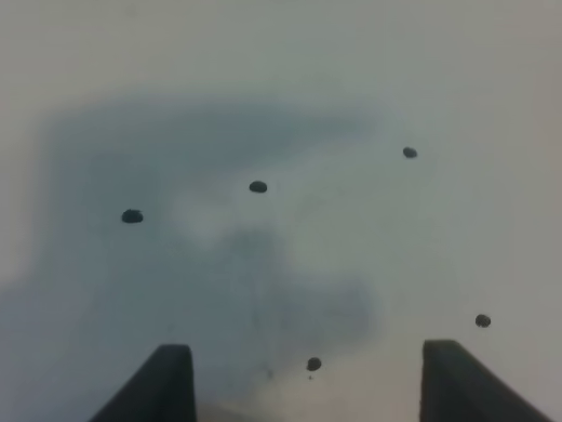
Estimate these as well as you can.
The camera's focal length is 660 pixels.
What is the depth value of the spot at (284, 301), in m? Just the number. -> 0.287
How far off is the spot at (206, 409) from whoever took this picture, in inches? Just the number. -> 10.6
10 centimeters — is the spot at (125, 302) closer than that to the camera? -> no
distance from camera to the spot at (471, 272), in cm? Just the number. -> 30.3
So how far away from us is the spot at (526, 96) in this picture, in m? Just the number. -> 0.340
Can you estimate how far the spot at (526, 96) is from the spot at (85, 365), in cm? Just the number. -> 24.9
